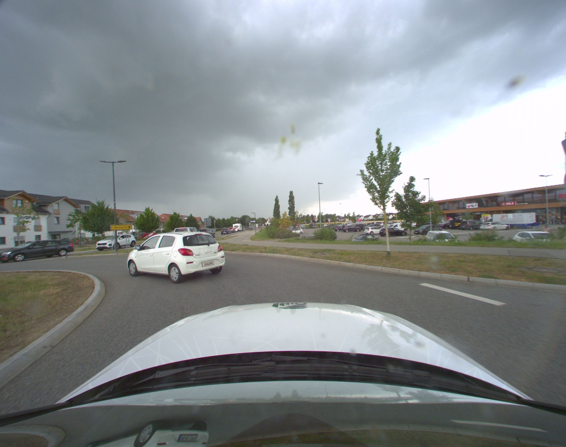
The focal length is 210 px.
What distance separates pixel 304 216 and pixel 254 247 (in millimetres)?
15423

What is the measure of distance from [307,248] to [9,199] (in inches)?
1837

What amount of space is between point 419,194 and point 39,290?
70.1 feet

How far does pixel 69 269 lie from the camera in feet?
33.7

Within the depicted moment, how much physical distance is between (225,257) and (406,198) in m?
15.6

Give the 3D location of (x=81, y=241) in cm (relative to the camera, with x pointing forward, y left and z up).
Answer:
(4150, 4033, -367)

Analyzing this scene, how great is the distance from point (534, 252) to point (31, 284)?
1791cm

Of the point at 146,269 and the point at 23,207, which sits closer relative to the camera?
the point at 146,269

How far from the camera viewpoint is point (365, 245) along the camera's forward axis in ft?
43.9

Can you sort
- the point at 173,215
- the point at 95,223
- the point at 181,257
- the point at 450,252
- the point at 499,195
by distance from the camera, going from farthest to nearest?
1. the point at 499,195
2. the point at 173,215
3. the point at 95,223
4. the point at 450,252
5. the point at 181,257

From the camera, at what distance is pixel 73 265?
11.9 meters

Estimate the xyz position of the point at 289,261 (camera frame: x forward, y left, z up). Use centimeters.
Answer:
(918, -13, -170)

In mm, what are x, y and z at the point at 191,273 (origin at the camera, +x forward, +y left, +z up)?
(5847, 2634, -1401)

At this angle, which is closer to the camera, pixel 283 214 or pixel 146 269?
pixel 146 269

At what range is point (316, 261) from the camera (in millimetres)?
9040

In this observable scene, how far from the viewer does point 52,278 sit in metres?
7.46

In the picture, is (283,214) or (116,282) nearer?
(116,282)

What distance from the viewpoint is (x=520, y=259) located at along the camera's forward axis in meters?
7.50

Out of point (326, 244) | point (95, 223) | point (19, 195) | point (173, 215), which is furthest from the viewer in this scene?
point (173, 215)

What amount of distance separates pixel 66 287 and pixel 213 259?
4103 millimetres

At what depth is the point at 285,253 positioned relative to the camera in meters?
11.6

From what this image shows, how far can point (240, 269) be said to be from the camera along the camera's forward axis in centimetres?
773

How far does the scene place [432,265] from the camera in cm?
699
